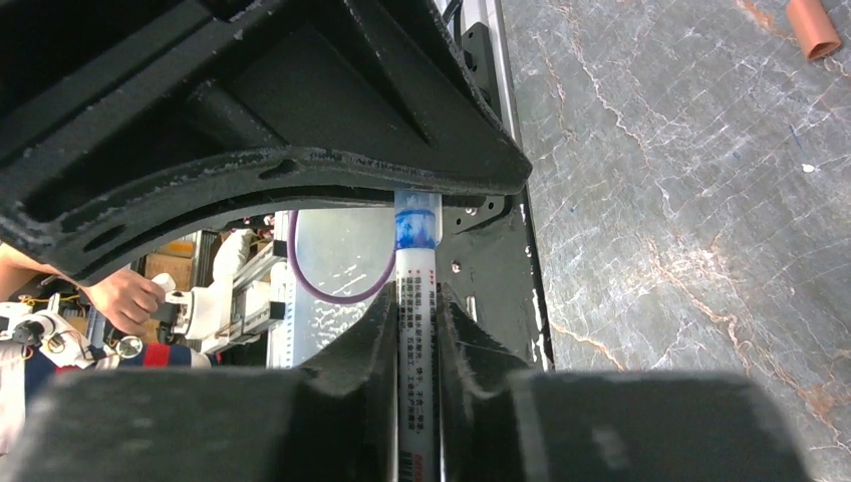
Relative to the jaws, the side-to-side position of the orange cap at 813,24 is 186 mm right.
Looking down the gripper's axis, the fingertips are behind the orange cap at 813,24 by 127 mm.
